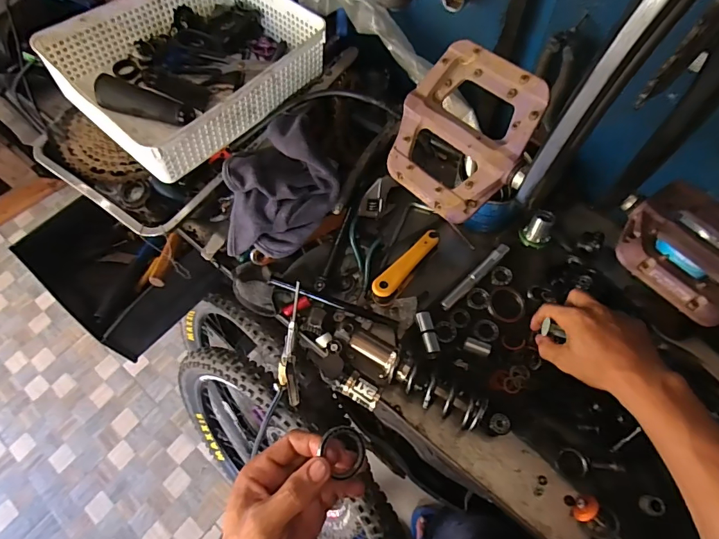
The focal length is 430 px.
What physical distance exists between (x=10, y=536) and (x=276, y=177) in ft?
4.720

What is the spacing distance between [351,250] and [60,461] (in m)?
1.313

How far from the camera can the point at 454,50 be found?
0.303 m

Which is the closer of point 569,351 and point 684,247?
point 684,247

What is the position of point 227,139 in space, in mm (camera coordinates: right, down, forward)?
(-184, -181, 597)

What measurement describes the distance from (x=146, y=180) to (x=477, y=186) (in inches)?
20.01

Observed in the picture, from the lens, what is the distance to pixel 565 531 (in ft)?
1.540

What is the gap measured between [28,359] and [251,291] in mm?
1358

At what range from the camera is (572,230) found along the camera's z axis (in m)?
0.634

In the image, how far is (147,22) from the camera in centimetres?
63.4

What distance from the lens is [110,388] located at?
1.422 m

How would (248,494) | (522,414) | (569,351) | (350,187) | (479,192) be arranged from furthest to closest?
(350,187)
(522,414)
(569,351)
(248,494)
(479,192)

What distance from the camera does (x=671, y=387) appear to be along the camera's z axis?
0.396 metres

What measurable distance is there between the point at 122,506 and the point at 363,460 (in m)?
1.267

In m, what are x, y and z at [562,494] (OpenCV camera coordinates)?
(0.231, 0.255, 0.486)

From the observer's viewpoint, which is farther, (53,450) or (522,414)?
(53,450)

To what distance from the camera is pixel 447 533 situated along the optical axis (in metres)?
0.688

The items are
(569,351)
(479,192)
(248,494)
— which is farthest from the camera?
(569,351)

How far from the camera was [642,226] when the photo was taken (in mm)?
329

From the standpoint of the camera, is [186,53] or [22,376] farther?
[22,376]

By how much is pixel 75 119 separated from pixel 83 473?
1152 mm

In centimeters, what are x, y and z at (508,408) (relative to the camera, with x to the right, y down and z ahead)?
(18.7, 17.5, 53.9)

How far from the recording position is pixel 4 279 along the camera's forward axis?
1613 millimetres
